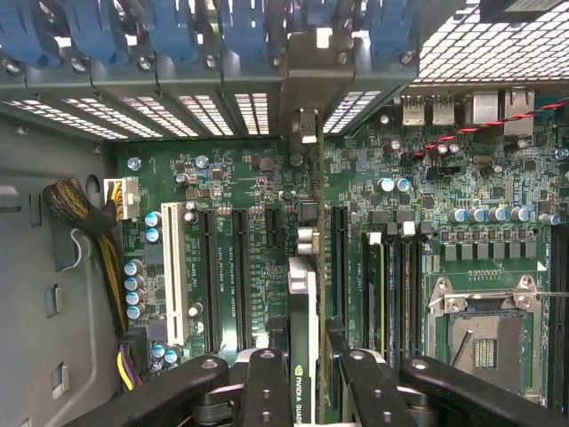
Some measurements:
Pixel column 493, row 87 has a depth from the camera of 19 cm.
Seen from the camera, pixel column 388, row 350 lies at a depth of 22 cm.
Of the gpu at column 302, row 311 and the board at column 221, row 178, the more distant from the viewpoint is the board.
